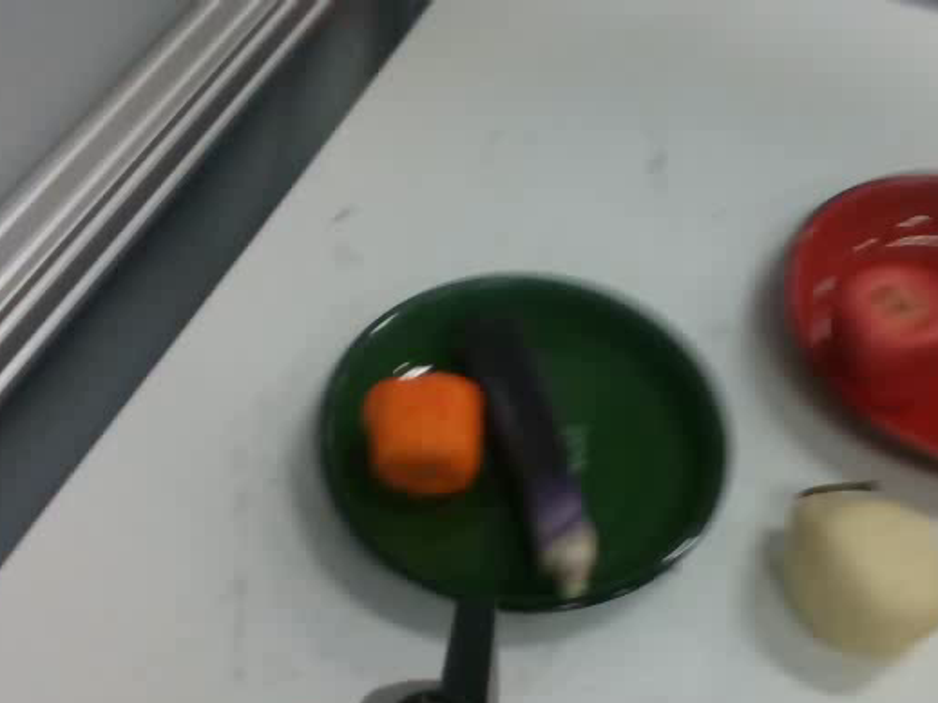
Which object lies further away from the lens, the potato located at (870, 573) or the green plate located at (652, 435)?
green plate
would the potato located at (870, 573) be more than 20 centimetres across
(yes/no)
No.
